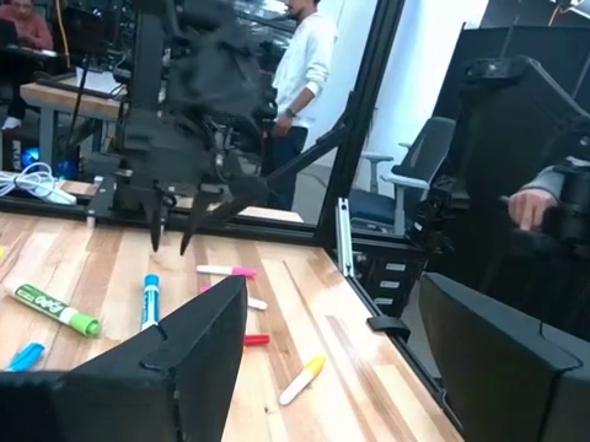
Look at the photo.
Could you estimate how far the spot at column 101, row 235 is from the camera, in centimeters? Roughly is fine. Roughly 62 centimeters.
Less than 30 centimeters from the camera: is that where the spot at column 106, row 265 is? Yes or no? no
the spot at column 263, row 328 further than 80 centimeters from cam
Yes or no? no
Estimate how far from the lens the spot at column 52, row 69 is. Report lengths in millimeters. Approximately 3542 millimeters.
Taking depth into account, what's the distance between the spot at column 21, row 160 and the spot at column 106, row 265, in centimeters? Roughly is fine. The distance is about 221 centimeters.
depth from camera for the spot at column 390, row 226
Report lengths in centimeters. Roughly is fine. Depth: 216 centimeters.
